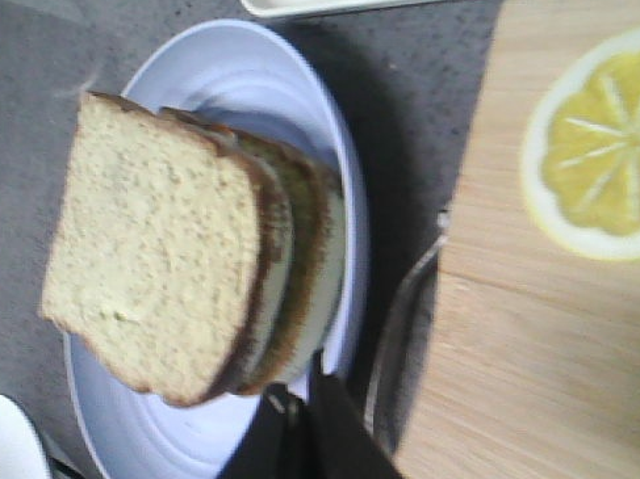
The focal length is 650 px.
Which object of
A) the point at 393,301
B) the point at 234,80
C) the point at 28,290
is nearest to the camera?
the point at 393,301

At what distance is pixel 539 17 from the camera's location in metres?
0.194

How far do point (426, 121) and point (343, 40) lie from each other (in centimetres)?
6.3

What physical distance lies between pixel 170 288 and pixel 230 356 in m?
0.042

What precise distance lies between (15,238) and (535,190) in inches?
17.79

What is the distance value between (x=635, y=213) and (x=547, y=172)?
0.026m

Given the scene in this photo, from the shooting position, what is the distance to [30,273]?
19.04 inches

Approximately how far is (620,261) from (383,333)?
9.6 cm

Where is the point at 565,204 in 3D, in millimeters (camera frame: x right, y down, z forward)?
(66, -10, 179)

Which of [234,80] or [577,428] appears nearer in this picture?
[577,428]

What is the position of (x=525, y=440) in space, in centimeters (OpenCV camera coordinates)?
(5.7, 5.6, 18.3)

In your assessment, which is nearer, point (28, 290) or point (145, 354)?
point (145, 354)

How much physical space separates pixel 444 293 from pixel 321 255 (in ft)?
0.178

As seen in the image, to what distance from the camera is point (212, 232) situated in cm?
23.5

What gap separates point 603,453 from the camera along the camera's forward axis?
169 mm

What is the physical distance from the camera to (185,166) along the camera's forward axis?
0.245m

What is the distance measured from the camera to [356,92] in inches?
10.55

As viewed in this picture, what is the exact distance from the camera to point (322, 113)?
0.859ft

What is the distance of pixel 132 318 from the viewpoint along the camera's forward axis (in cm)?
27.1

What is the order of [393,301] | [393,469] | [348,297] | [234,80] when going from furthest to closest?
[234,80], [393,301], [348,297], [393,469]

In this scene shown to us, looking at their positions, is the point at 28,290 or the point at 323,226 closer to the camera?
the point at 323,226

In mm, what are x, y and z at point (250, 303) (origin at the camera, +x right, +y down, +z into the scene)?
(-24, 22, 223)

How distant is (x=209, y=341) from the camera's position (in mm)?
233
